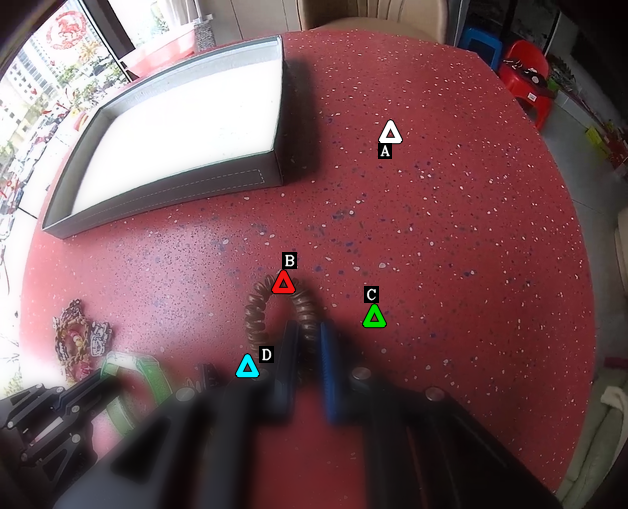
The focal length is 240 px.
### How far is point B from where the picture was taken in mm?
approximately 131 mm

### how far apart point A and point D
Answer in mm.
approximately 197 mm

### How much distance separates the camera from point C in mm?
approximately 130 mm

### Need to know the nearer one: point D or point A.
point D

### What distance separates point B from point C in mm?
approximately 53 mm

